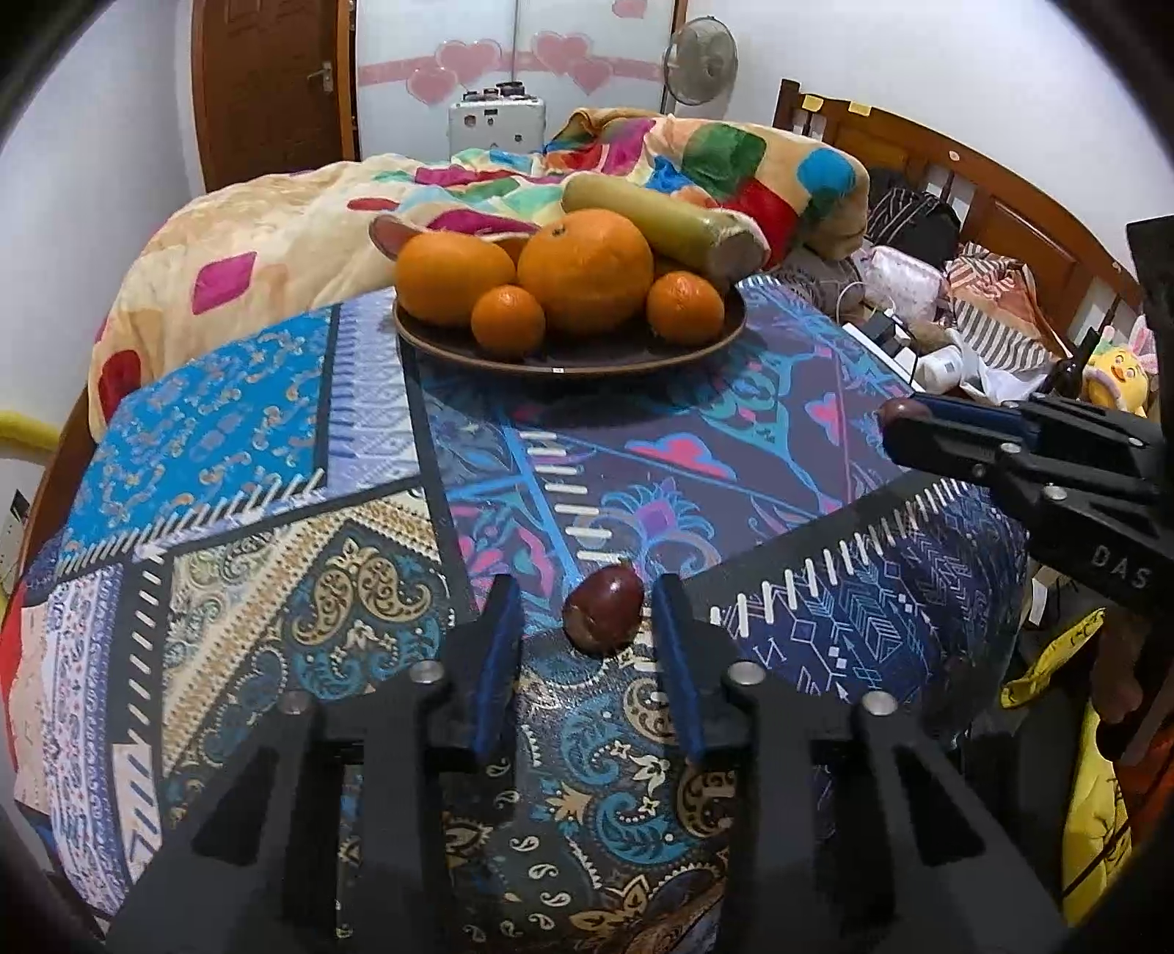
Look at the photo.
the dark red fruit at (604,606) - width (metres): 0.025
